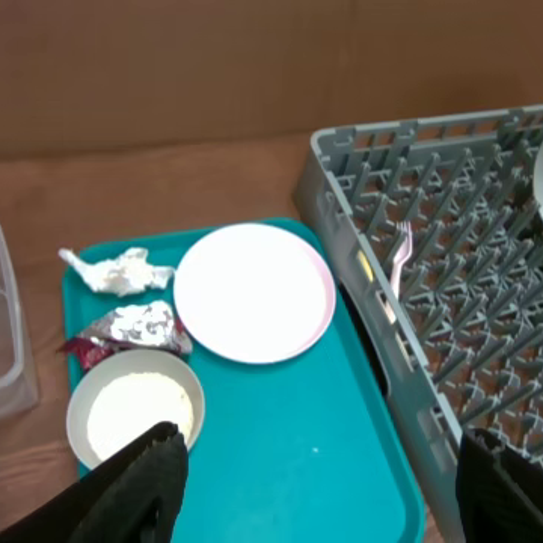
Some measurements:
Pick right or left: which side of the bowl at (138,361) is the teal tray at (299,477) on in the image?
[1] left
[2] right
[2] right
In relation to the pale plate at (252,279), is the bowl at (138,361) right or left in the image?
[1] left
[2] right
[1] left
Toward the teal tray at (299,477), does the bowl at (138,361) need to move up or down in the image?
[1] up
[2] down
[2] down
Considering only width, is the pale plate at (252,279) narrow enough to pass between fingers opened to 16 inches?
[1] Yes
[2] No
[1] Yes
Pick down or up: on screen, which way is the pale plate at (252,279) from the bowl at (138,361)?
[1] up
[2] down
[1] up
